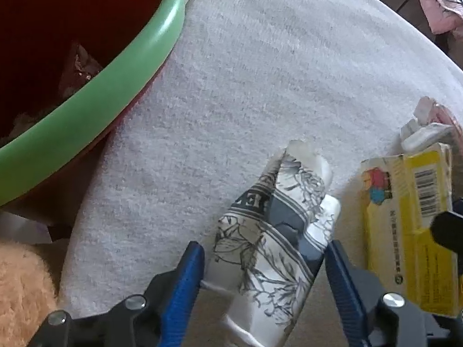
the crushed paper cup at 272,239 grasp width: 4.4 centimetres
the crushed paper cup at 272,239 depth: 10.0 centimetres
